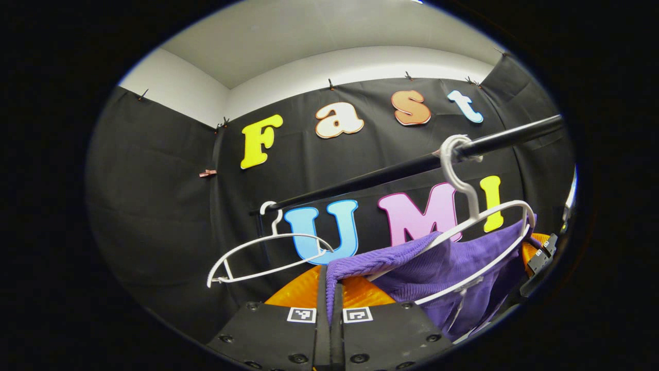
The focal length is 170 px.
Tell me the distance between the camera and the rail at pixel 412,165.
15.6 cm

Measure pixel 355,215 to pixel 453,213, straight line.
44.1 cm

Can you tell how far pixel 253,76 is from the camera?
143.6 cm

